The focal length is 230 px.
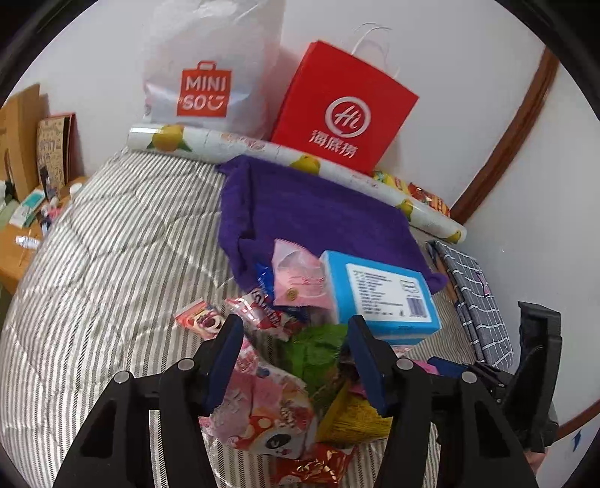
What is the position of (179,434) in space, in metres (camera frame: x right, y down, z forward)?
(-0.030, 0.044, 0.041)

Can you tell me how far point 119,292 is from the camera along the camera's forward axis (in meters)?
0.173

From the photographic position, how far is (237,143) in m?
0.336

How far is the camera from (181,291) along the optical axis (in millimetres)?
206

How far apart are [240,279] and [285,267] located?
0.174 feet

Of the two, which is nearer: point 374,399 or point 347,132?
point 374,399

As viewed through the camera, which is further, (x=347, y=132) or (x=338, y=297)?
(x=347, y=132)

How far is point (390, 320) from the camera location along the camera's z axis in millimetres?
207

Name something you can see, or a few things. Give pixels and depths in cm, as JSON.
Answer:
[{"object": "blue tissue pack", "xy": [383, 293], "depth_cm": 22.6}, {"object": "red paper bag", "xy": [341, 112], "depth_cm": 35.3}, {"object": "purple towel", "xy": [315, 210], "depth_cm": 38.2}, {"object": "green packet", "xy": [315, 353], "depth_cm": 16.9}, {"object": "fruit-print roll", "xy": [285, 157], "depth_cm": 36.6}, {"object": "white Miniso bag", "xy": [206, 74], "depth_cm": 25.5}]

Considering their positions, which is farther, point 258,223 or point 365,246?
point 365,246

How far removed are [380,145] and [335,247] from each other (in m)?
0.254

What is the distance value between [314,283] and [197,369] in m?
0.143

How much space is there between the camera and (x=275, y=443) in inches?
4.29

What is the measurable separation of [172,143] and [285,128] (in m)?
0.206

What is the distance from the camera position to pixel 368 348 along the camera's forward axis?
84 mm

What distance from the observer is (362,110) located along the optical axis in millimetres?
348

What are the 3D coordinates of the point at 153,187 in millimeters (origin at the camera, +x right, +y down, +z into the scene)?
(-206, -107, 276)

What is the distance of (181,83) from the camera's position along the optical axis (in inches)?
10.21
